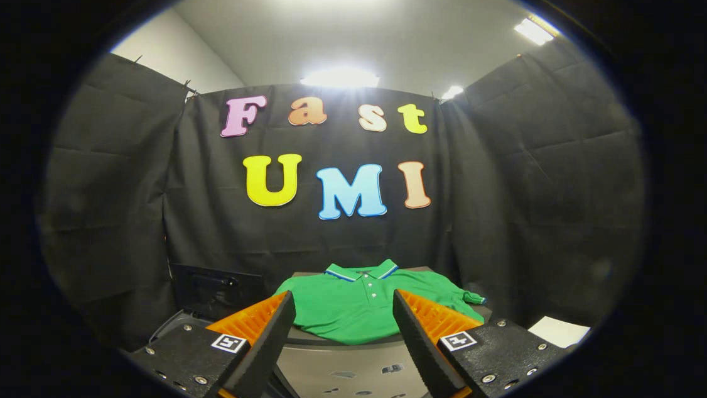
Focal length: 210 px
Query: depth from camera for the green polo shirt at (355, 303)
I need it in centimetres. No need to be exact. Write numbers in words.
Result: Thirty-three centimetres
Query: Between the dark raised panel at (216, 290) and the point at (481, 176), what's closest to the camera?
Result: The dark raised panel at (216, 290)
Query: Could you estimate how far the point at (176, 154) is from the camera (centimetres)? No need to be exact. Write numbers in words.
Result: Eighty-three centimetres
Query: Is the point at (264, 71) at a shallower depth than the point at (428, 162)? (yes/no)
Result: No
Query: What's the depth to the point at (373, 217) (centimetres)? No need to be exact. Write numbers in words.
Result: One hundred six centimetres
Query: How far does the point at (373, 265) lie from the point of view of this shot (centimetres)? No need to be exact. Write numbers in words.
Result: One hundred two centimetres
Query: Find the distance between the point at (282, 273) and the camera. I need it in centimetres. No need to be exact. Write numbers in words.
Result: Ninety-five centimetres
